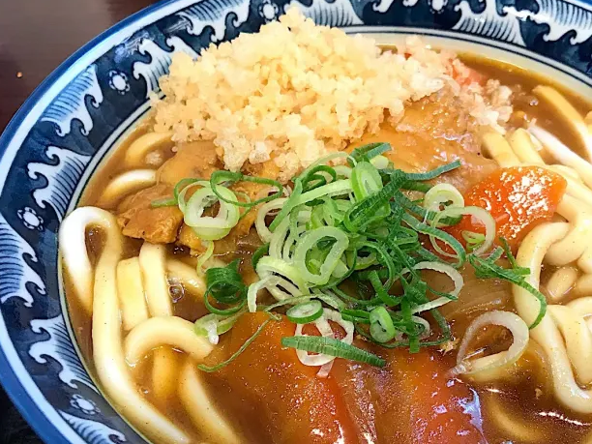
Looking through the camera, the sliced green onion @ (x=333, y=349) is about 0.21 m away.
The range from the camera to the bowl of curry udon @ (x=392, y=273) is 0.22 m.
